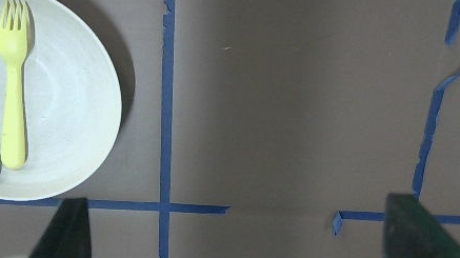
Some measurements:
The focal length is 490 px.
- Do you know how far the fingertips are from the fork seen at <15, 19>?
- around 31.7 cm
- How far off is the plate seen at <71, 84> from the hand's fingertips?
- around 31.1 cm
